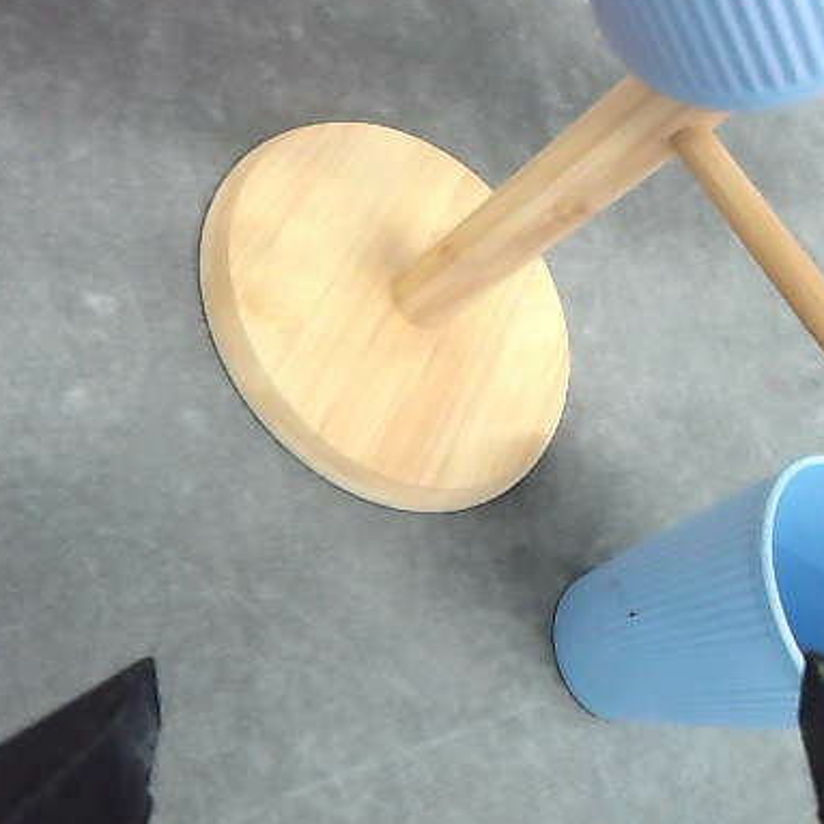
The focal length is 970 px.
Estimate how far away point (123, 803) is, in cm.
11.1
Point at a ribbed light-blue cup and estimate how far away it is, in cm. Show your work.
Position in the image: (695, 627)
Opposite edges: (734, 496), (756, 725)
Span in pixels = sqrt((756 - 734)**2 + (725 - 496)**2) = 230 px
True span ~ 6.7 cm
Depth = focal length * true span / span in pixels = 970 * 6.7 / 230 = 28.3 cm
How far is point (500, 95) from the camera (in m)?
0.444
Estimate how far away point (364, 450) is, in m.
0.324
